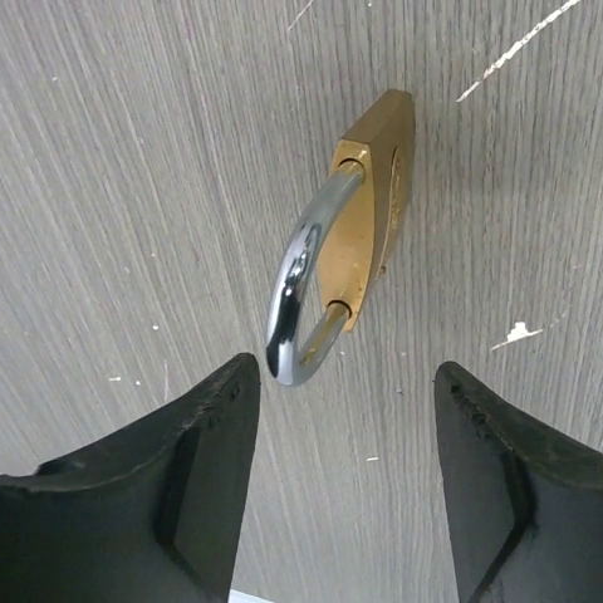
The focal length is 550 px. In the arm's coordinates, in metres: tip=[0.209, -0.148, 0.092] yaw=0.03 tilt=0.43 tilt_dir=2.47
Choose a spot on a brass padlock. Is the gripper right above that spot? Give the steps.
Brass padlock: at (372, 226)
Going straight down, the gripper lands at: (414, 240)
Gap right in the picture: about -0.002 m
Gap up in the picture: about 0.029 m
Picture right, in the arm's axes = (cos(yaw), sin(yaw)) = (cos(0.03), sin(0.03)) = (1.000, 0.030)
Picture up, in the arm's axes = (-sin(yaw), cos(yaw)) = (-0.030, 1.000)
Move = gap right * picture right + gap up * picture up = -0.002 * (1.000, 0.030) + 0.029 * (-0.030, 1.000) = (-0.003, 0.029) m
Target = tip + move = (0.209, -0.148) + (-0.003, 0.029) = (0.206, -0.119) m
Distance to move = sqrt((-0.003)^2 + 0.029^2) = 0.029 m
Lined up (within 0.02 m)? 0.029 >= 0.02, so no
